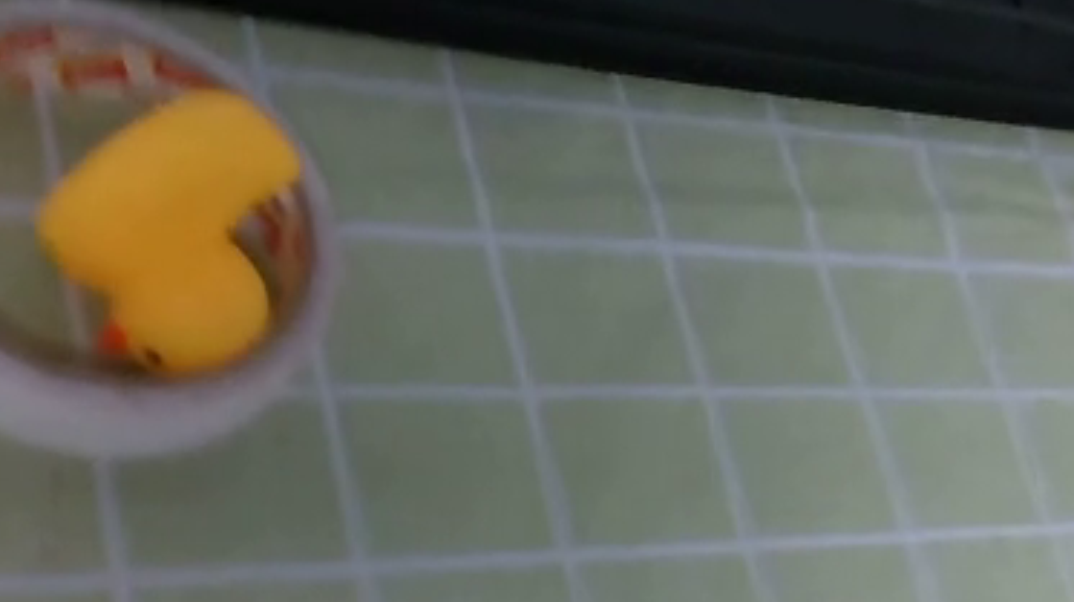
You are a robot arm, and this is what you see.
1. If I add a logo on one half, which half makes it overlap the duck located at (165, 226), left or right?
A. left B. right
A. left
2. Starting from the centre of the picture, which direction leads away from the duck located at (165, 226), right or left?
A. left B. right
B. right
